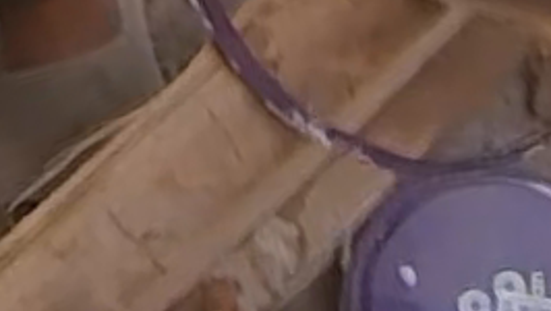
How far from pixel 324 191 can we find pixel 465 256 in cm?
9.1

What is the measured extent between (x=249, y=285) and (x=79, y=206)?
9.38 inches

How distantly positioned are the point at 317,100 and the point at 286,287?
21.6 cm

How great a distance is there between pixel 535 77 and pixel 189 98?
0.331 m

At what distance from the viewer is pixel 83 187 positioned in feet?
1.658

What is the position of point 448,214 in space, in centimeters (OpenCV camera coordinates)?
(10.1, 3.5, 75.0)

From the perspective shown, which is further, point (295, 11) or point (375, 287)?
point (375, 287)

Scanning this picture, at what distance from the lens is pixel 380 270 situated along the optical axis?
740 mm

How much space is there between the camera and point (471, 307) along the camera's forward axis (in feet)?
2.419

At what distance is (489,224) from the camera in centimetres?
75.1

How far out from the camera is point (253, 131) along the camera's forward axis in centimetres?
52.5

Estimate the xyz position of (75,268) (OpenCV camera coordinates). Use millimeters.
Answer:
(-77, 44, 505)

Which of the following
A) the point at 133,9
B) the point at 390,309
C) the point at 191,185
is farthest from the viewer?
the point at 133,9

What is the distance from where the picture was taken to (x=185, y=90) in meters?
0.516

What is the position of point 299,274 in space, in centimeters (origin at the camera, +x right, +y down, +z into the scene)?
(1.4, 6.8, 73.4)

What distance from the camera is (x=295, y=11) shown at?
523mm

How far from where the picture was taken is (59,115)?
77.4cm

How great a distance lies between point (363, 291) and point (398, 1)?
251 millimetres

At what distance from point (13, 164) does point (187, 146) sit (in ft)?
0.952

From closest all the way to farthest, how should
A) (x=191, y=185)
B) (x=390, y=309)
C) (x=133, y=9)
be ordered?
(x=191, y=185) < (x=390, y=309) < (x=133, y=9)

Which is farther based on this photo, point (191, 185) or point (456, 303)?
point (456, 303)

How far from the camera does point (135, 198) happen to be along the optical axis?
0.508m

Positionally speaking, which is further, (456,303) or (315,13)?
(456,303)
